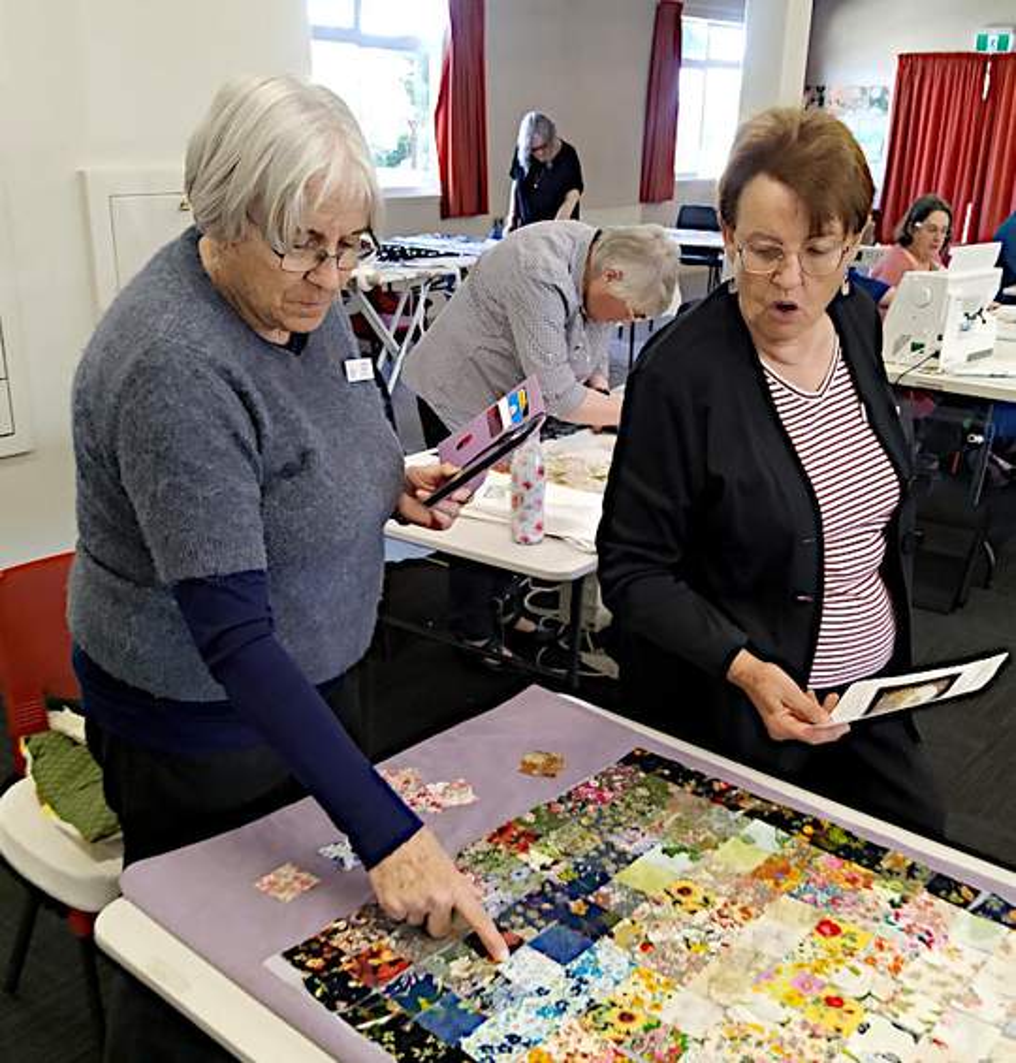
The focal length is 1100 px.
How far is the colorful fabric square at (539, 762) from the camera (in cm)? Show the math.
Edges: (519, 762), (564, 766)
Real size: about 5.5 cm
Size in the image = sqrt((564 - 519)^2 + (766 - 762)^2) = 45 px
Distance from the camera = focal length * real size / size in the image = 1100 * 5.5 / 45 = 134.4 cm
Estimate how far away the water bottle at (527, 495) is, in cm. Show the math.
Edges: (530, 435), (530, 545)
Real size: about 23.5 cm
Size in the image = 545 - 435 = 110 px
Distance from the camera = focal length * real size / size in the image = 1100 * 23.5 / 110 = 235.0 cm
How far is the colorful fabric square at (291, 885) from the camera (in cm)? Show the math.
Edges: (255, 887), (319, 881)
Real size: about 6.6 cm
Size in the image = sqrt((319 - 255)^2 + (887 - 881)^2) = 64 px
Distance from the camera = focal length * real size / size in the image = 1100 * 6.6 / 64 = 113.4 cm
